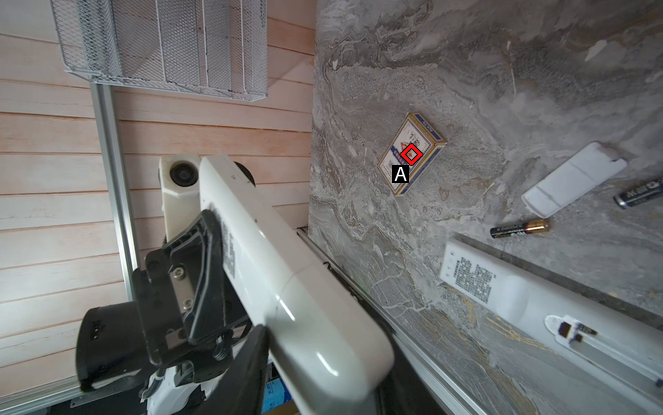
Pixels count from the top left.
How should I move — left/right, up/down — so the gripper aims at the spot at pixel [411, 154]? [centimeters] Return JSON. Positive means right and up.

{"right_cm": 12.6, "up_cm": 0.7}

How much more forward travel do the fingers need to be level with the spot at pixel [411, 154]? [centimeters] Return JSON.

{"answer_cm": 23.2}

